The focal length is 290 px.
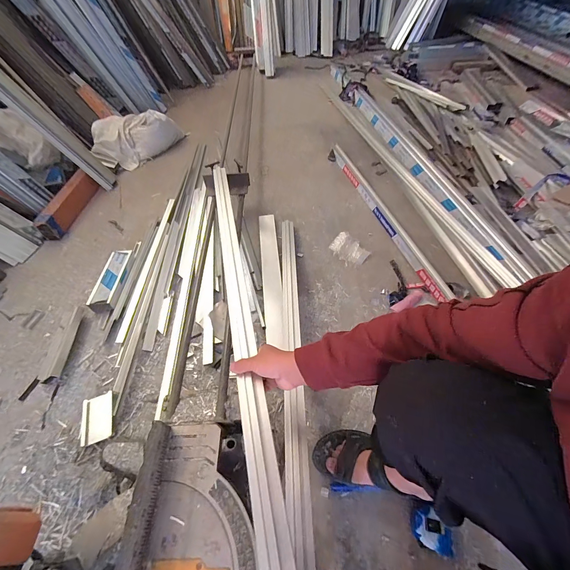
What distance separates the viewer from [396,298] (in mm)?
885

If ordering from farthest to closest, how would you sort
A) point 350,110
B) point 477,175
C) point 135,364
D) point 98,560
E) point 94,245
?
point 350,110, point 477,175, point 94,245, point 135,364, point 98,560

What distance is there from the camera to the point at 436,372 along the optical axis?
1.095 feet

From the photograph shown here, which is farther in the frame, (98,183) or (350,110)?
(350,110)

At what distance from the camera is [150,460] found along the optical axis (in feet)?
1.69

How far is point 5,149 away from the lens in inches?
48.32

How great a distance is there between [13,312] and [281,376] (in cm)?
100.8

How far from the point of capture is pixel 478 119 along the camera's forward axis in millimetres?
1657

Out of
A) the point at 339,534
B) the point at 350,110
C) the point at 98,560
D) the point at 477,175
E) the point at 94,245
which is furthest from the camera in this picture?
the point at 350,110

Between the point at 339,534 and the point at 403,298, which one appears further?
the point at 403,298

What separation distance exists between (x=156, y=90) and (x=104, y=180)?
0.99 metres

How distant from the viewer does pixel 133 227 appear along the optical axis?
1.20m

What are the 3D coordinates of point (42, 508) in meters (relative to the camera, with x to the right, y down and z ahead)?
(-0.522, 0.480, 0.615)

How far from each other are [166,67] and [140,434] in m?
2.40

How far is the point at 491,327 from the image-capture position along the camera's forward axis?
0.30m

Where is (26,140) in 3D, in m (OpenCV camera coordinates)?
(-1.124, -0.627, 1.243)

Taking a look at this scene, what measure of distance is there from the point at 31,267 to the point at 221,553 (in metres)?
1.15

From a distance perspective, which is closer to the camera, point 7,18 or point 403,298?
point 403,298

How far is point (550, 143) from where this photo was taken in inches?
55.84

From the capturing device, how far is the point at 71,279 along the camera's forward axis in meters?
1.03

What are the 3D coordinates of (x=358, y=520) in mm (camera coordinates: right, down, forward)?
(150, 485, 589)

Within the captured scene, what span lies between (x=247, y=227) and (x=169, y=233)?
11.84 inches

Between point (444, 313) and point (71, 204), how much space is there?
145.3cm
